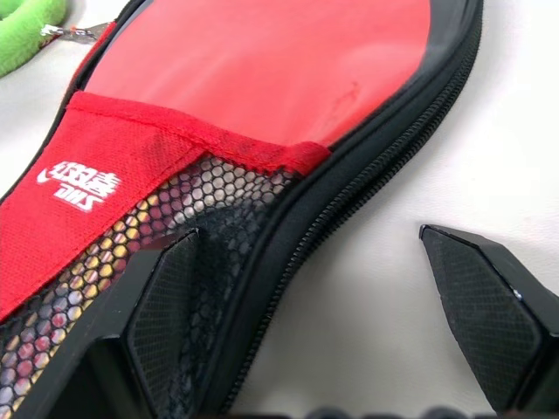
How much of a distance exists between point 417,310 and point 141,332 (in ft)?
0.24

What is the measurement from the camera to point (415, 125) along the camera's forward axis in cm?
10.0

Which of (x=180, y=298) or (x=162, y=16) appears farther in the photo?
(x=162, y=16)

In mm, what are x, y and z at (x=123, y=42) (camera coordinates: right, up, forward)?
(-73, 81, 163)

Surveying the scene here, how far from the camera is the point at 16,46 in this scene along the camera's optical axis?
0.21m

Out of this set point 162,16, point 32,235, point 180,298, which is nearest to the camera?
point 180,298

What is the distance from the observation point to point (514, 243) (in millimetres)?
98

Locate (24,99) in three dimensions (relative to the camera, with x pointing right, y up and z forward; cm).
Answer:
(-14.8, 6.5, 20.0)

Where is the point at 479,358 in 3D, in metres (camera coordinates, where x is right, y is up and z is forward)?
(0.045, -0.033, 0.075)

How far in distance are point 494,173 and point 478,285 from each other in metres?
0.05

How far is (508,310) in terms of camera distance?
66 millimetres

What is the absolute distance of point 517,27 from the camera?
132 millimetres

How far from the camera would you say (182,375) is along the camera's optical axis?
0.08 meters

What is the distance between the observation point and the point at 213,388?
82 mm

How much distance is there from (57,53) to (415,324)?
252mm

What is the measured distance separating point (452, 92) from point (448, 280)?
0.06 m

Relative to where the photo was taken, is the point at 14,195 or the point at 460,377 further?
the point at 14,195

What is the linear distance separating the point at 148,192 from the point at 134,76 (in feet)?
0.20

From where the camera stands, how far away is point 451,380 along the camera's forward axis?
87 mm

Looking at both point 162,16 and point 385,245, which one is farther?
point 162,16

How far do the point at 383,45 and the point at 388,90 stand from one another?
0.068 ft

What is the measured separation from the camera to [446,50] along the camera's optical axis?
0.352 ft

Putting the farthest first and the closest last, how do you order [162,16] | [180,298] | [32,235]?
[162,16], [32,235], [180,298]
